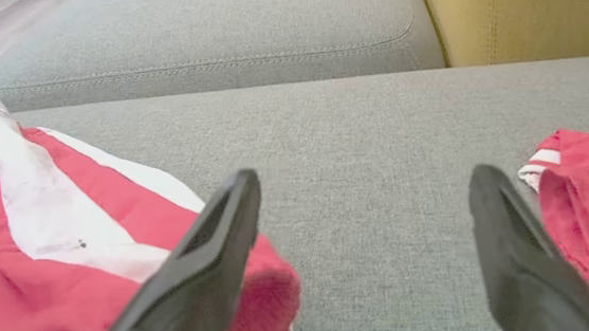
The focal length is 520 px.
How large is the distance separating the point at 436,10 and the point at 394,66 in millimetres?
150

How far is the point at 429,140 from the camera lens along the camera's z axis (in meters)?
0.30

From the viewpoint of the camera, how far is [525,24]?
18.38 inches

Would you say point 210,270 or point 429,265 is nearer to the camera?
point 210,270

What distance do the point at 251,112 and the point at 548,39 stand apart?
30.0 centimetres

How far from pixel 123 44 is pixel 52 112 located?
0.644 ft

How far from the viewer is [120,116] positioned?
1.331ft

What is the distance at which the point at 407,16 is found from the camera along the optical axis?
59.2cm

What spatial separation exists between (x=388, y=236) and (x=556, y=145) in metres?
0.10

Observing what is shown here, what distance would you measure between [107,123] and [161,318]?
13.55 inches

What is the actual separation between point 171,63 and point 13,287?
0.39m

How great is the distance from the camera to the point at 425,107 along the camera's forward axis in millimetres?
335

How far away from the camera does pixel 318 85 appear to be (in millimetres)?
412

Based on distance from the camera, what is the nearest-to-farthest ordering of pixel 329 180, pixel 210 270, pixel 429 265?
pixel 210 270
pixel 429 265
pixel 329 180

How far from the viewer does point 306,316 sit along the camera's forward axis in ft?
0.69

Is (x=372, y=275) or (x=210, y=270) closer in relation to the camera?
(x=210, y=270)

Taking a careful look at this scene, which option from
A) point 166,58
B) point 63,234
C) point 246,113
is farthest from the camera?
point 166,58

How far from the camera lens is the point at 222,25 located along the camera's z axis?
602 mm

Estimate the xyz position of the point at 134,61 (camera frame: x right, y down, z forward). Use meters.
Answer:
(-0.175, -0.116, 0.595)

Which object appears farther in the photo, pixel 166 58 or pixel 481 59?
pixel 166 58

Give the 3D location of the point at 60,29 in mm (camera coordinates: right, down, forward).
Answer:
(-288, -170, 673)

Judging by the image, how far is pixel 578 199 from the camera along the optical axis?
19.7cm

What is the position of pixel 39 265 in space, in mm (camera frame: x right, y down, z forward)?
(-103, 41, 227)
